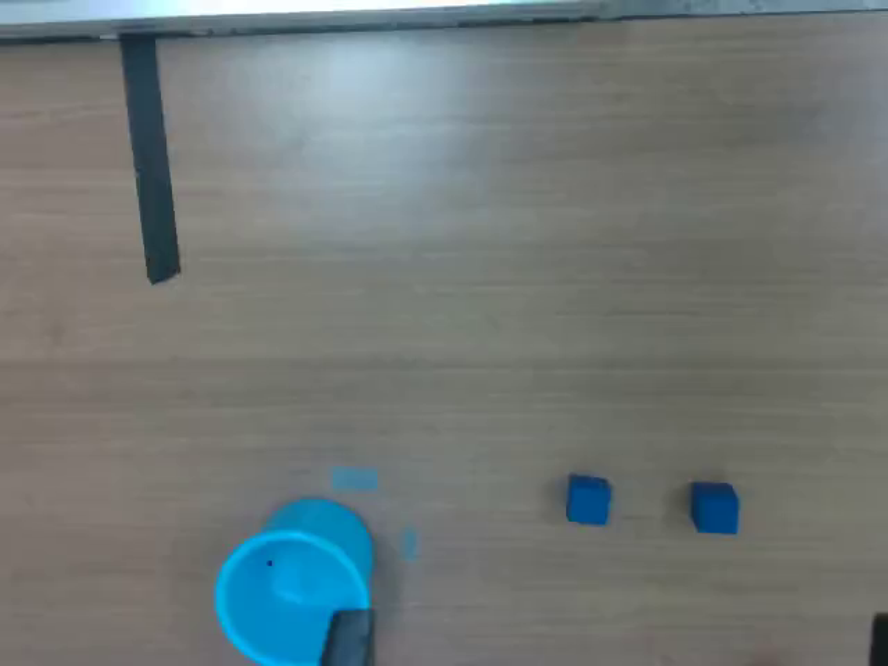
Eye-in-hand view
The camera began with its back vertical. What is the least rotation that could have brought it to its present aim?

77 deg

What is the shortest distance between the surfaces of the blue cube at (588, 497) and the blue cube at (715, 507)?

6 cm

